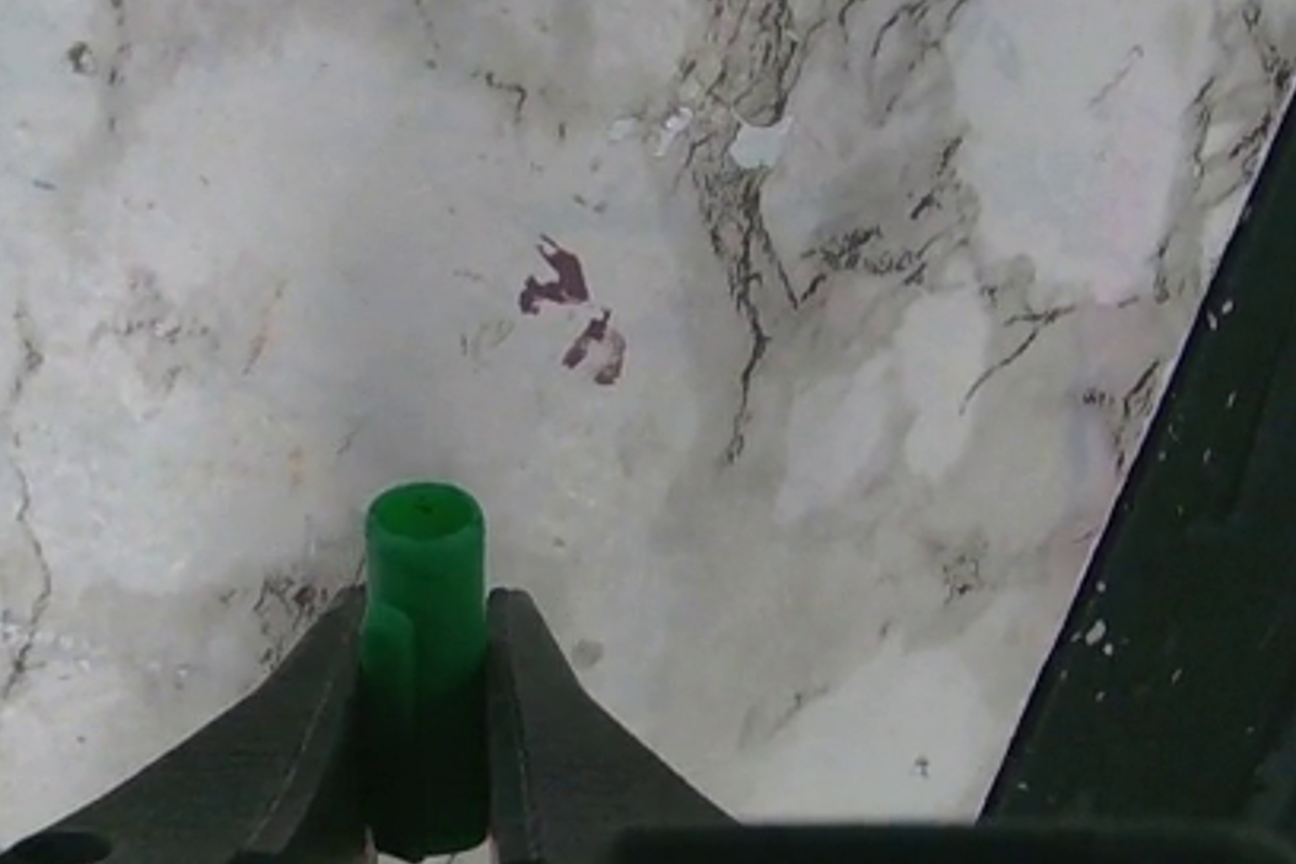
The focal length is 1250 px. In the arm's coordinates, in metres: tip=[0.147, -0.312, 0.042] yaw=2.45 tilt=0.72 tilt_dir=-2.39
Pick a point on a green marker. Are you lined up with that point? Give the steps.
Green marker: pixel (424, 621)
Going straight down, the gripper lands at: (437, 617)
Gap right in the image ~ -0.003 m
Gap up in the image ~ 0.010 m
Image right, in the arm's axes = (cos(yaw), sin(yaw)) = (cos(2.45), sin(2.45)) = (-0.770, 0.638)
Image up, in the arm's axes = (-sin(yaw), cos(yaw)) = (-0.638, -0.770)
Move = gap right * image right + gap up * image up = -0.003 * (-0.770, 0.638) + 0.010 * (-0.638, -0.770) = (-0.004, -0.010) m
Target = tip + move = (0.147, -0.312) + (-0.004, -0.010) = (0.143, -0.322) m
Distance to move = sqrt((-0.004)**2 + (-0.010)**2) = 0.011 m
Lined up (within 0.02 m)? 0.011 < 0.02, so yes
